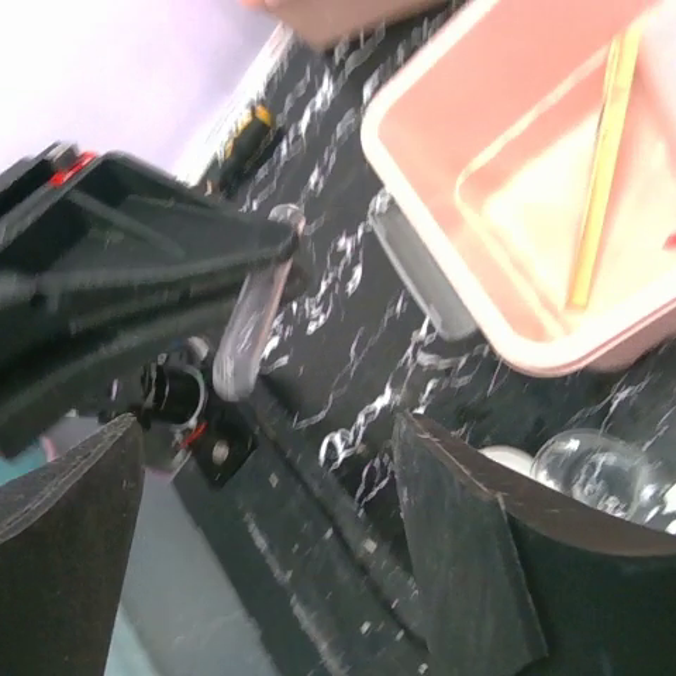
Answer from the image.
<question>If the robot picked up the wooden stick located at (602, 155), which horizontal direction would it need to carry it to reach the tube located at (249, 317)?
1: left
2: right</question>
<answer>1</answer>
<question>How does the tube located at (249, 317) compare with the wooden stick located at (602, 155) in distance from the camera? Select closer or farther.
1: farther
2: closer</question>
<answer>2</answer>
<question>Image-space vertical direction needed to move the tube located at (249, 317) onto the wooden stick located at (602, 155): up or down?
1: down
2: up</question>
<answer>2</answer>
